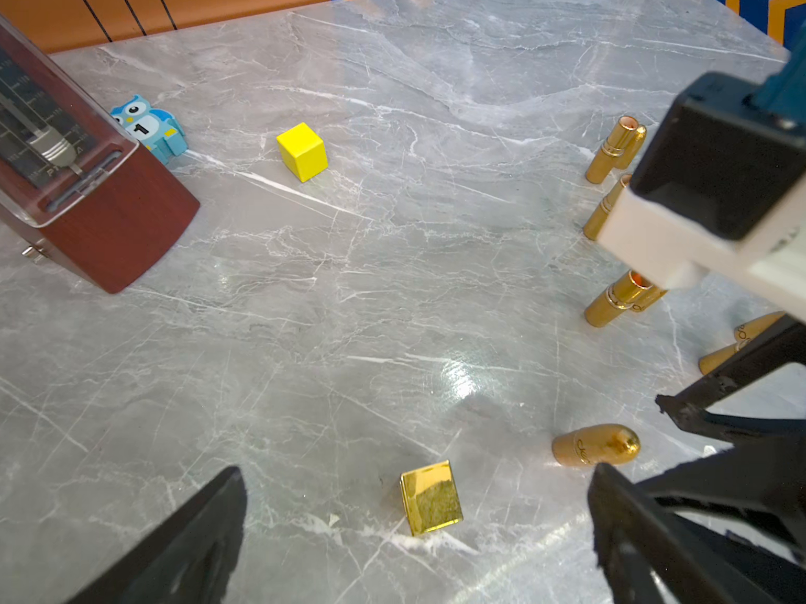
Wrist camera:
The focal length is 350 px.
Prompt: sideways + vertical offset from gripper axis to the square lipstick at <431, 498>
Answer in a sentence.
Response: The gripper should go 0.5 centimeters to the right and 5.7 centimeters down.

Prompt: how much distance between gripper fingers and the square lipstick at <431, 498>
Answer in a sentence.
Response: It's 6.7 centimeters.

